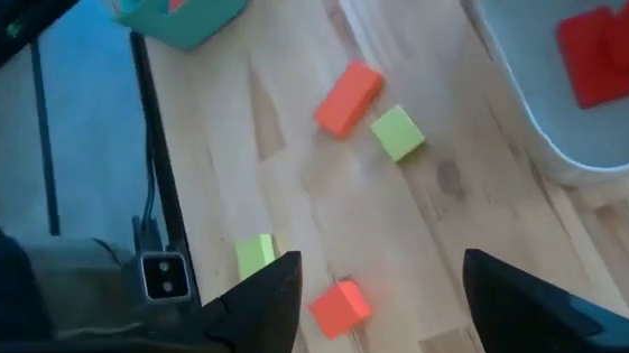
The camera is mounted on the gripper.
<question>Grasp planning: width of the orange block near (338, 307)?</question>
<answer>40 mm</answer>
<question>What distance is the yellow-green block near (253, 254) from the camera at?</question>
<answer>305 mm</answer>
